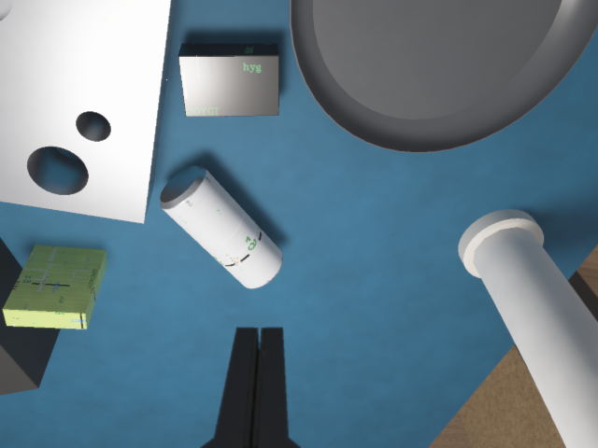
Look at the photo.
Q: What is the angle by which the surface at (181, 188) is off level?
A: Approx. 89 deg.
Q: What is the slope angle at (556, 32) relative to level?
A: Approx. 33 deg.
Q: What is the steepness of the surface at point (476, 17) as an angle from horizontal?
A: Approx. 0 deg.
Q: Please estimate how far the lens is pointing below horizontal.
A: Approx. 52 deg.
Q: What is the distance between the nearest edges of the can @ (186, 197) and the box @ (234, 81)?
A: Approx. 5.3 centimeters.
